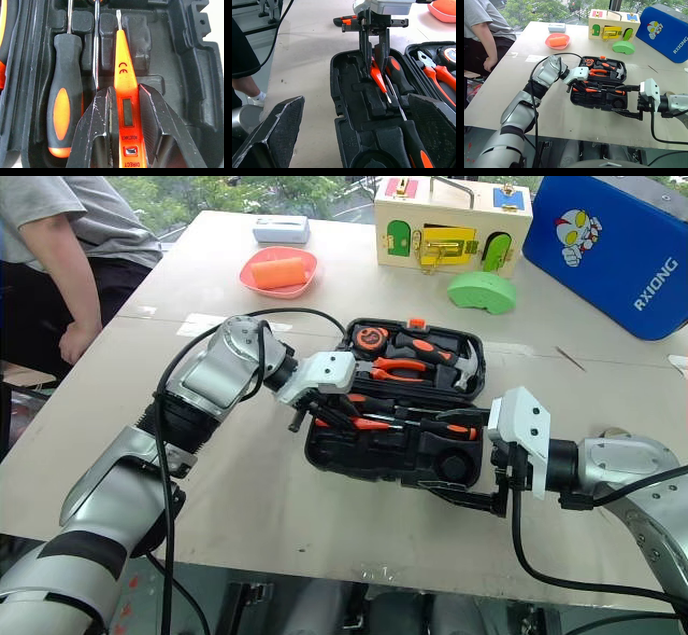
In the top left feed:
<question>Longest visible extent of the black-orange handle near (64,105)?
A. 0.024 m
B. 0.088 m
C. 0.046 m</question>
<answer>B</answer>
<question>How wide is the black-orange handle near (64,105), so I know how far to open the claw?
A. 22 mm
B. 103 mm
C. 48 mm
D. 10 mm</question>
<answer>A</answer>
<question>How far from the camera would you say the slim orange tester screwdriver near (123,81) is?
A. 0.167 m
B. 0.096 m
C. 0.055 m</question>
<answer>B</answer>
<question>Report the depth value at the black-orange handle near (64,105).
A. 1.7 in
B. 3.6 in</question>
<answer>B</answer>
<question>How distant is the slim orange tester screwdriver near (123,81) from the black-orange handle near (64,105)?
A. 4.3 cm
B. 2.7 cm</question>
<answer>A</answer>
